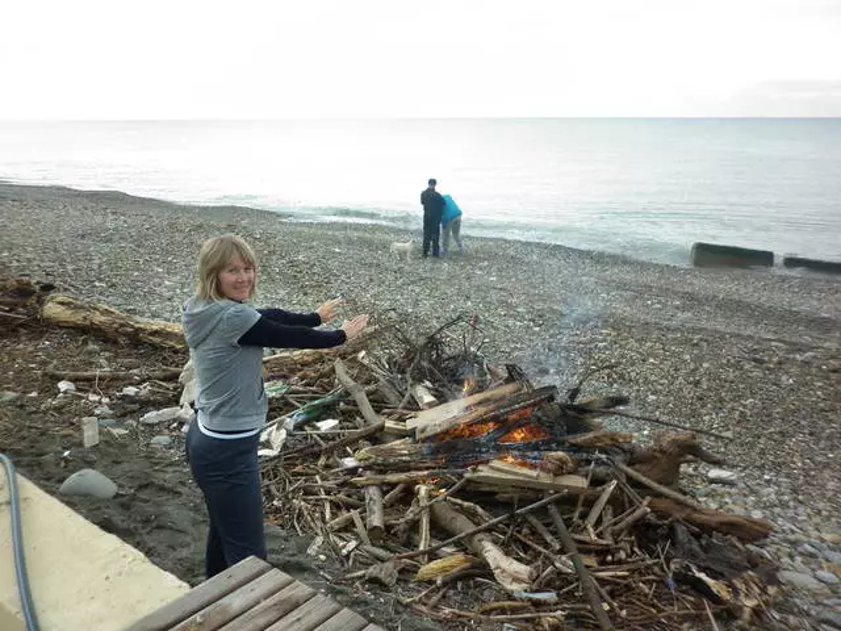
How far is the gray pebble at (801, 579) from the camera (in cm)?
452.3
